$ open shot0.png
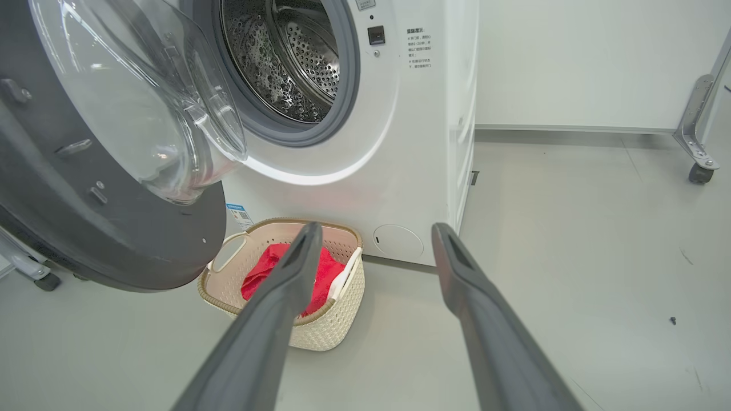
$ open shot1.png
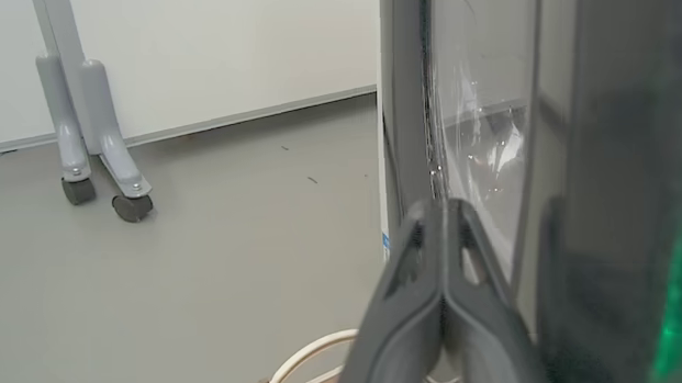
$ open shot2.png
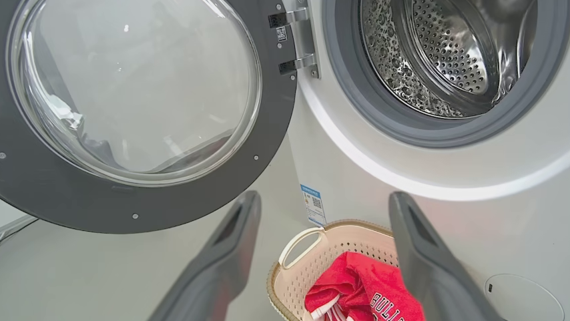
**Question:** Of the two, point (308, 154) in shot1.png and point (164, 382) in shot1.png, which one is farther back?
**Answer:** point (308, 154) in shot1.png

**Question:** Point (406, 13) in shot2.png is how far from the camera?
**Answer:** 48.2 centimeters

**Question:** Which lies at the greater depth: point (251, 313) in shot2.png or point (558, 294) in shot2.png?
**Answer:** point (251, 313) in shot2.png

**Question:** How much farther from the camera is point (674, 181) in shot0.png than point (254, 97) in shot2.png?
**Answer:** 16.8 centimeters

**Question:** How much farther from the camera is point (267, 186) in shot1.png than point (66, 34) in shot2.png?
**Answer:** 60.9 centimeters

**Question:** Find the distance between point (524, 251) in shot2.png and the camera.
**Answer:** 39.6 centimeters

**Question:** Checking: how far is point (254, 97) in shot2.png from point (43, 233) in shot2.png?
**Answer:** 88.4 centimeters

